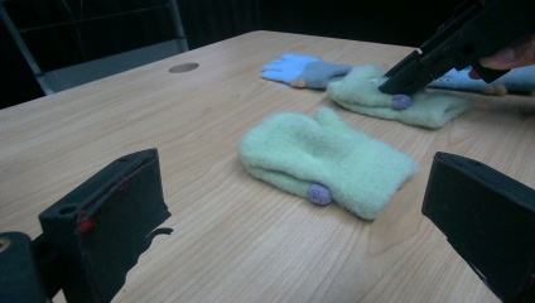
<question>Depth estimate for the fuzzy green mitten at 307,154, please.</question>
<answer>19.1 cm</answer>
